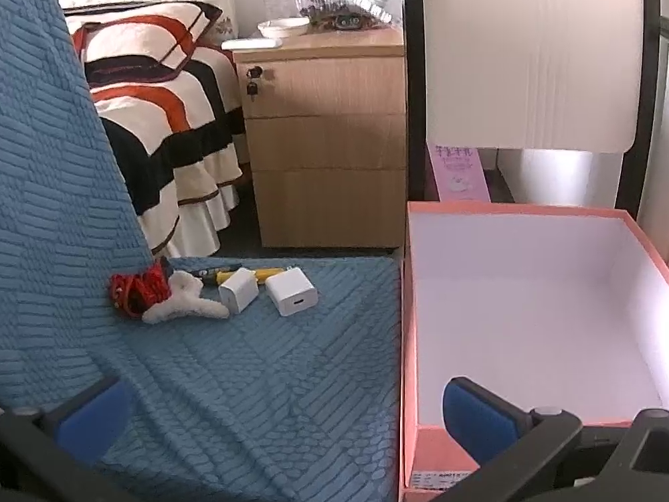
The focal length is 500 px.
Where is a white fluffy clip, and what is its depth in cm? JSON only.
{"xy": [181, 303], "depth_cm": 62.3}
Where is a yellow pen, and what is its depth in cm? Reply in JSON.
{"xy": [261, 273], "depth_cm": 67.4}
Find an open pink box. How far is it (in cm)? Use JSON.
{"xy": [546, 318], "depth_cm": 56.1}
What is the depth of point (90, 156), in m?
0.604
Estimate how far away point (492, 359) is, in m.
0.522
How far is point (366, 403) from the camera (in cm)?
49.5
